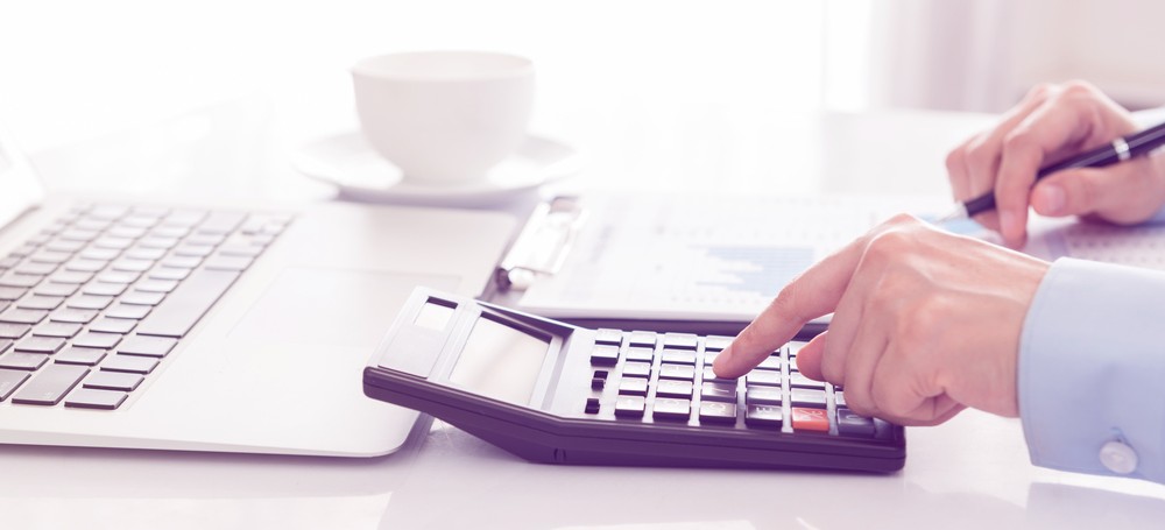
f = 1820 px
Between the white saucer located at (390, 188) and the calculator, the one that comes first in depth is the calculator.
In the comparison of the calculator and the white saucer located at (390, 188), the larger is the calculator.
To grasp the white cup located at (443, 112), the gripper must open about 8.5 cm.
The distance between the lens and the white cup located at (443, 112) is 89.0 cm.
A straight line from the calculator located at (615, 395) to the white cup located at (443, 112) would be 26.2 cm long.
